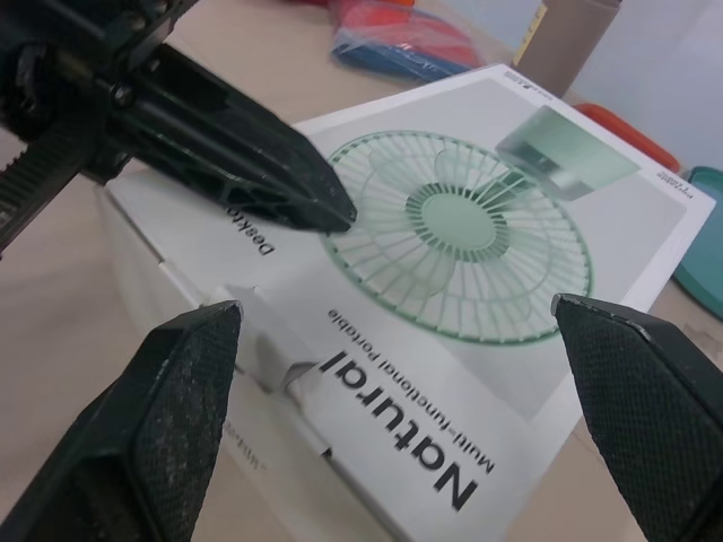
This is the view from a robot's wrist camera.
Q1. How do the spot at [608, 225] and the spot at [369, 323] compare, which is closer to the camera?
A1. the spot at [369, 323]

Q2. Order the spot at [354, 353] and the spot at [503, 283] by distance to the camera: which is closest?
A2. the spot at [354, 353]

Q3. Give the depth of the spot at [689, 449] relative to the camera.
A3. about 2.4 inches

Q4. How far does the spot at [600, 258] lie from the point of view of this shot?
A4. about 6.9 inches

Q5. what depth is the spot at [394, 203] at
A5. about 6.6 inches

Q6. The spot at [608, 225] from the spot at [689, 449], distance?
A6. about 6.0 inches

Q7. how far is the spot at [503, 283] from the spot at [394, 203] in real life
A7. about 2.0 inches

